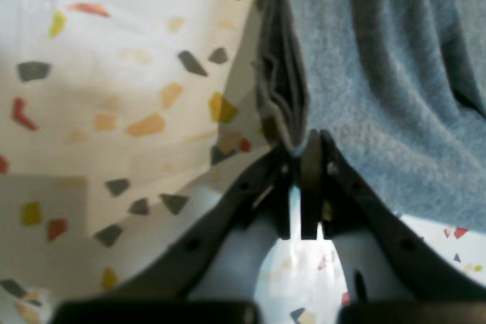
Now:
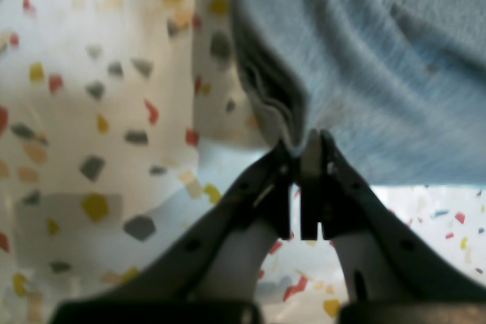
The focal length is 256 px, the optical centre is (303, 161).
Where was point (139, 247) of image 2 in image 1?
out of view
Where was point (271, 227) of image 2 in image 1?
on the gripper
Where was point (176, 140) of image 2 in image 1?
hidden
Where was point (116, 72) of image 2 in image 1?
[143, 211]
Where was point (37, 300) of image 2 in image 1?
out of view
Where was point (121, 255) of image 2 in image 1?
out of view
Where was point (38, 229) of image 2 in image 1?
out of view
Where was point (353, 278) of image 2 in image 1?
on the gripper
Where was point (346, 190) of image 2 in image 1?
on the gripper
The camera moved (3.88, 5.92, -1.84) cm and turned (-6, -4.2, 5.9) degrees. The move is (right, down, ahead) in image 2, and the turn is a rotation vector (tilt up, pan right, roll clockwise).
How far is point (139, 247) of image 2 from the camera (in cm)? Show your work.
Match in image 1: out of view, so can't triangulate
Estimated depth: about 13.7 cm
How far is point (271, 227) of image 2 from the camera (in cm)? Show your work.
Match in image 1: it moves with the camera, so can't triangulate
Estimated depth: about 9.8 cm
